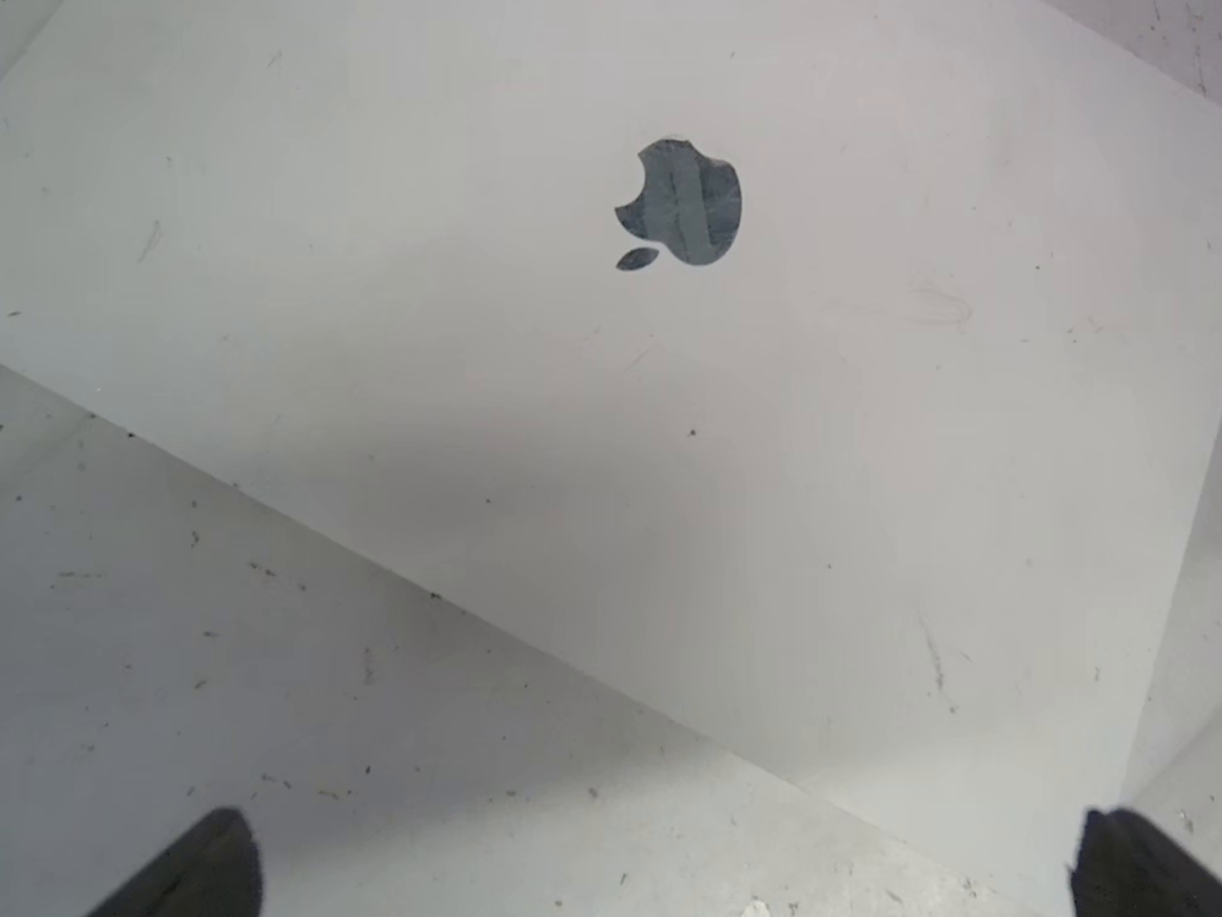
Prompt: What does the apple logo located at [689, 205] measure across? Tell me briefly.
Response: I'd estimate 2.7 centimetres.

